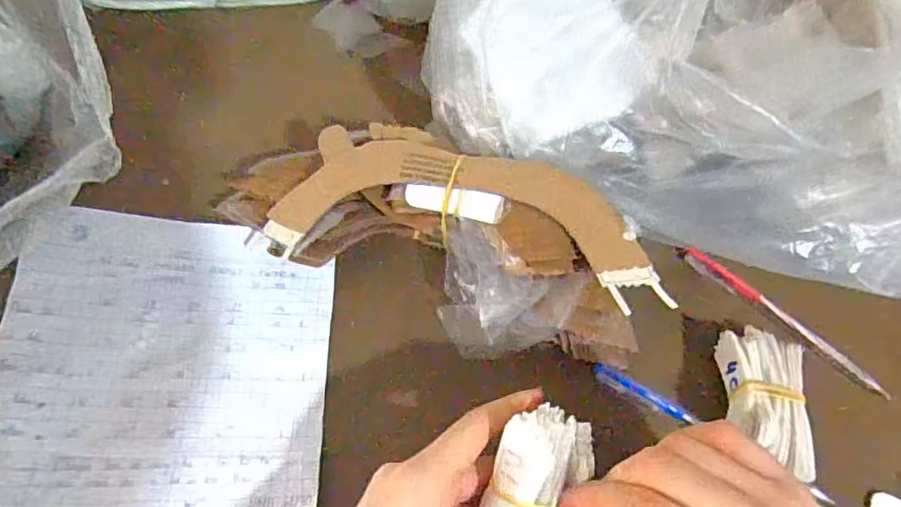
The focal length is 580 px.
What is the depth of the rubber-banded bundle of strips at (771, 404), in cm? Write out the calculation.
Opposite edges: (721, 332), (813, 482)
Real size across the line of sight ≈ 9.7 cm
Apparent size = sqrt((813 - 721)^2 + (482 - 332)^2) = 176 px
Depth = focal length * real size / apparent size = 580 * 9.7 / 176 = 32.0 cm
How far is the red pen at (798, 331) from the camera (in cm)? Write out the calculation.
Opposite edges: (681, 248), (891, 399)
Real size across the line of sight ≈ 16.1 cm
Apparent size = sqrt((891 - 681)^2 + (399 - 248)^2) = 259 px
Depth = focal length * real size / apparent size = 580 * 16.1 / 259 = 36.1 cm
